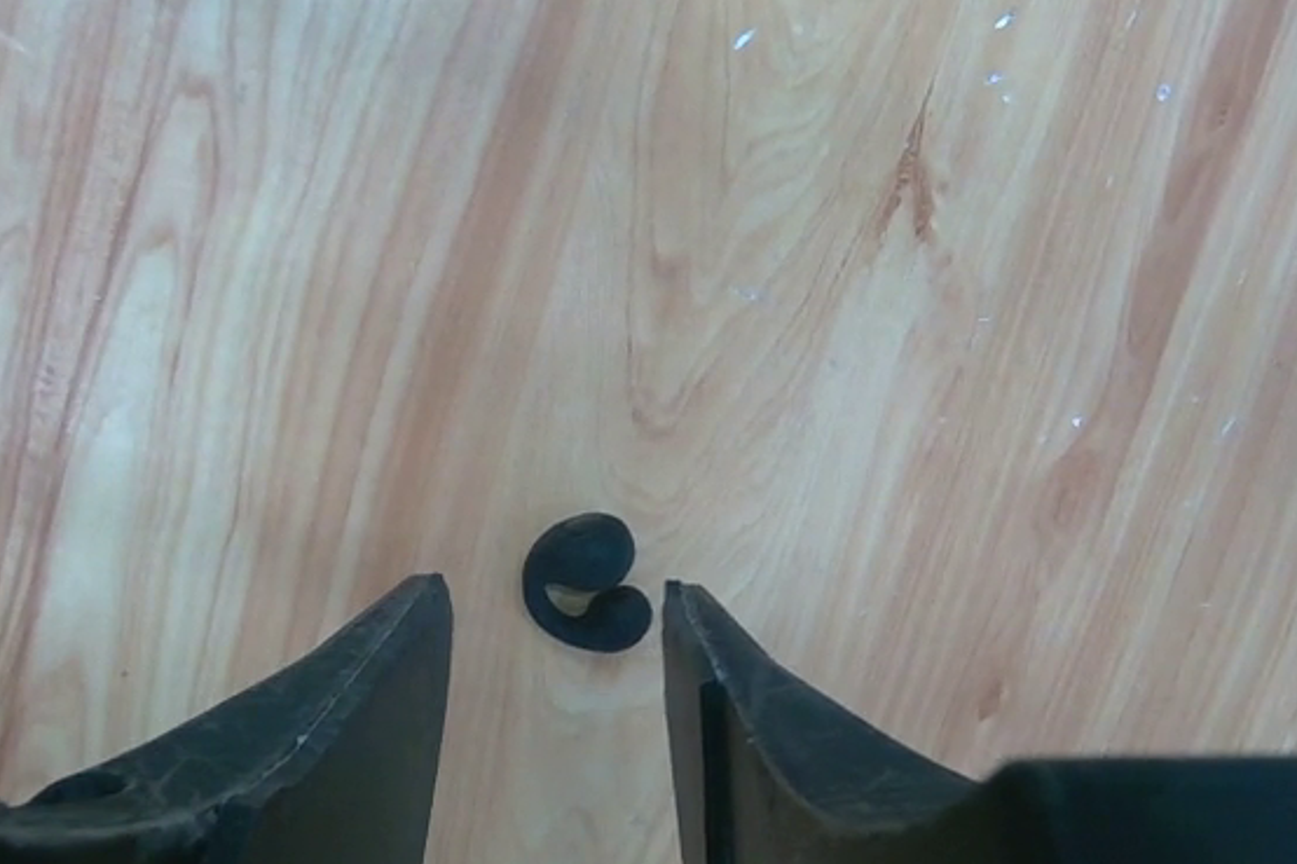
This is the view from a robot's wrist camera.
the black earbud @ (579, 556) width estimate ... 20 mm.
